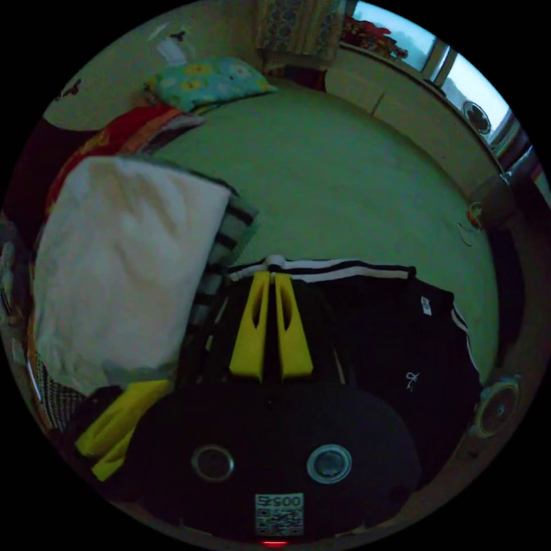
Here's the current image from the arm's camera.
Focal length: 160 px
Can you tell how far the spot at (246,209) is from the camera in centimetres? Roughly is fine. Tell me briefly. 21 centimetres or so.
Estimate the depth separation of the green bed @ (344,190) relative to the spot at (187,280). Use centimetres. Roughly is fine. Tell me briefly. By about 18 centimetres.
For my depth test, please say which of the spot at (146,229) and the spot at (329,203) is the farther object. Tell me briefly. The more distant is the spot at (329,203).
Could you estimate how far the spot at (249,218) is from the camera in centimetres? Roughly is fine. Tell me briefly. It's 21 centimetres away.
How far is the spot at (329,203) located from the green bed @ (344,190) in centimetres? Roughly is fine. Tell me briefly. My estimate is 8 centimetres.
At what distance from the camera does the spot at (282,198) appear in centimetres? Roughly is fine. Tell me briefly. Roughly 31 centimetres.
